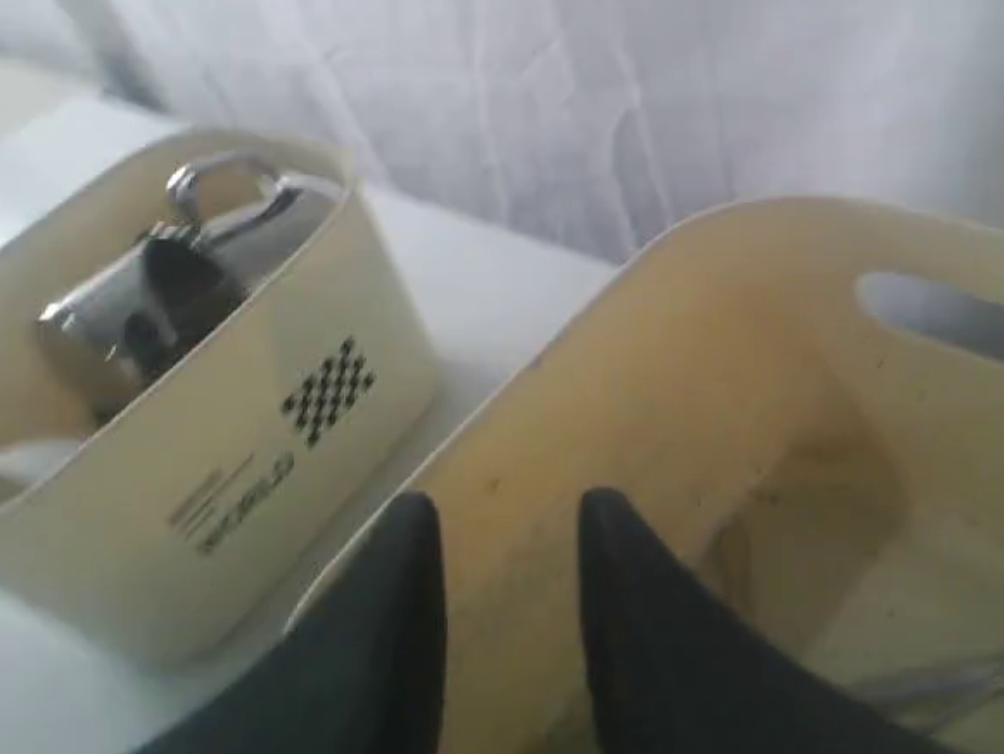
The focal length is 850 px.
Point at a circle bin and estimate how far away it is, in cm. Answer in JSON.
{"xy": [199, 455], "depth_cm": 34.5}
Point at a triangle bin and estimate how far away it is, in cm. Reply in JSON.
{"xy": [768, 350], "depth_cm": 34.3}
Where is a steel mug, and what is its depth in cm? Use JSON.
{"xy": [182, 281], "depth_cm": 39.7}
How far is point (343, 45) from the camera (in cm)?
62.5
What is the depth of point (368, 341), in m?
0.409
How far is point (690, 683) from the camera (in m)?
0.072
